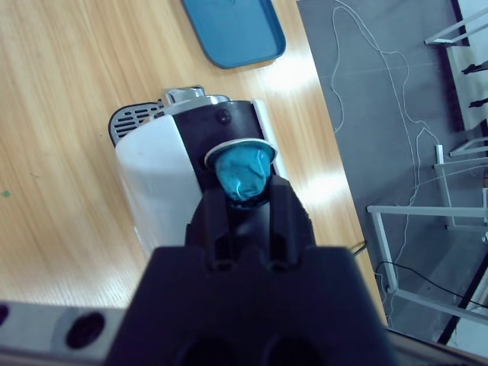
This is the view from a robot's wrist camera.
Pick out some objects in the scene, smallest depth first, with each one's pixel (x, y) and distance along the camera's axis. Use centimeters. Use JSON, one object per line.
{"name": "white black coffee machine", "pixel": [162, 149], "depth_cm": 11.2}
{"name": "blue plastic tray", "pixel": [232, 33], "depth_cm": 37.4}
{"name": "white metal frame", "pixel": [391, 284], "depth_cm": 181.5}
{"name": "white metal frame", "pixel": [436, 39], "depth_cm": 232.2}
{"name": "white metal frame", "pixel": [466, 149], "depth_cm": 258.2}

